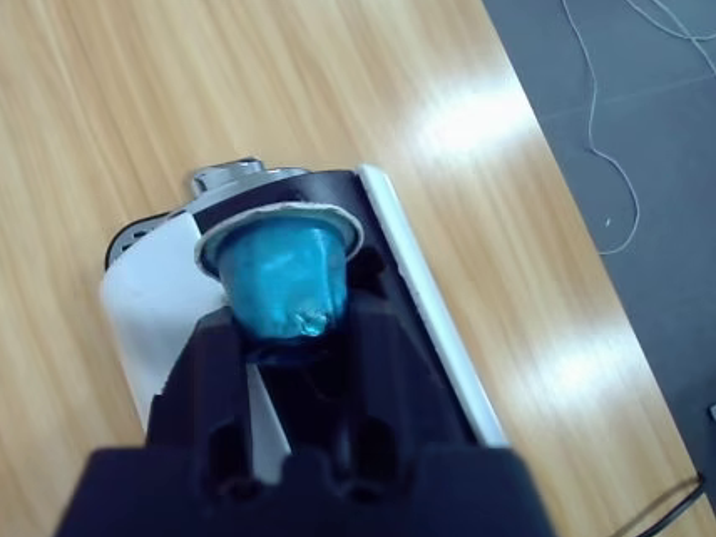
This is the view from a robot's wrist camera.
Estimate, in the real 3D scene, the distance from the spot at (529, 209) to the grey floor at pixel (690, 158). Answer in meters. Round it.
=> Around 1.79m.
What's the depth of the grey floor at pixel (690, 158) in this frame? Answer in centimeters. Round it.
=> 192cm or so.
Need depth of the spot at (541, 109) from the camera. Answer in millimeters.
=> The depth is 1687mm.
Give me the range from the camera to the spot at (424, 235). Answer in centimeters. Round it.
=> Approximately 42cm.
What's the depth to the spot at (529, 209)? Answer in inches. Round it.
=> I'd estimate 19in.
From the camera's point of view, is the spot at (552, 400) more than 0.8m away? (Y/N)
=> N
